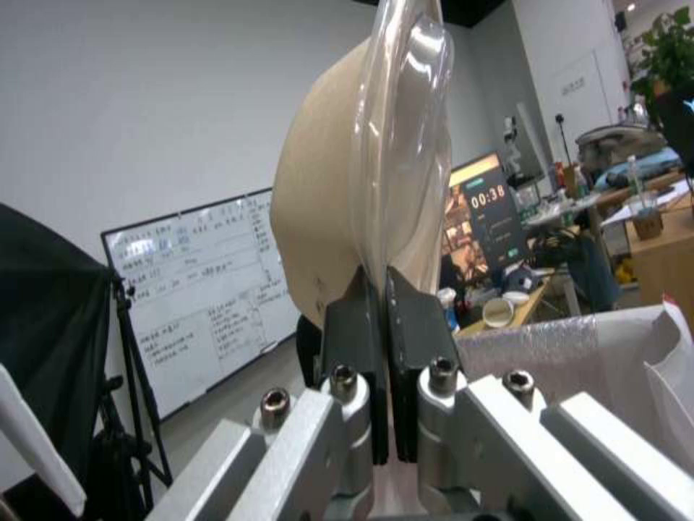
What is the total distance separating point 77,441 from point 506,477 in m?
1.064

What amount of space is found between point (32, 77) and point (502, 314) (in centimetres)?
255.1

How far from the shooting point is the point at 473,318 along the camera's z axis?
1.391 metres

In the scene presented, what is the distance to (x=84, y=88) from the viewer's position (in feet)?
6.793

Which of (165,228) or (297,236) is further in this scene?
(165,228)

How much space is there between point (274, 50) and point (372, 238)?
3281 mm

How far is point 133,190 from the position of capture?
2149mm

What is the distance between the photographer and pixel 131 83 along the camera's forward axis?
7.355 ft

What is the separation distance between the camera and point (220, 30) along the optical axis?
2.732 m

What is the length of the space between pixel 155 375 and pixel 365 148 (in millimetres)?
2211

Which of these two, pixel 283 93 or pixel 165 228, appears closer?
pixel 165 228

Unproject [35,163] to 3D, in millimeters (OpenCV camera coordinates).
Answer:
(-1669, -401, 1871)

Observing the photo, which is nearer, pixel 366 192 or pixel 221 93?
pixel 366 192

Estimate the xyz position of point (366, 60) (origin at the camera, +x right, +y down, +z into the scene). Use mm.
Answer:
(8, -58, 134)

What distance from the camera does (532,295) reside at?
4.412 ft

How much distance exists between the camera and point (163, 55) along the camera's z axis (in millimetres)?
2407

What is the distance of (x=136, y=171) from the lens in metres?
2.180

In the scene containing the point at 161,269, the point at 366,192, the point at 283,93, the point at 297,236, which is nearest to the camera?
the point at 366,192

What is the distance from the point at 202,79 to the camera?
8.394 ft

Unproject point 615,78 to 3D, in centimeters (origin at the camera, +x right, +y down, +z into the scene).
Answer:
(308.5, -158.9, 399.4)

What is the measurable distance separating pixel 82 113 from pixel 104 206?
1.406ft

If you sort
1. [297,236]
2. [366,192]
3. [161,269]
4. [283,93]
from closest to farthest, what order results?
[366,192]
[297,236]
[161,269]
[283,93]

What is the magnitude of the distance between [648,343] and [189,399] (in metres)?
2.234
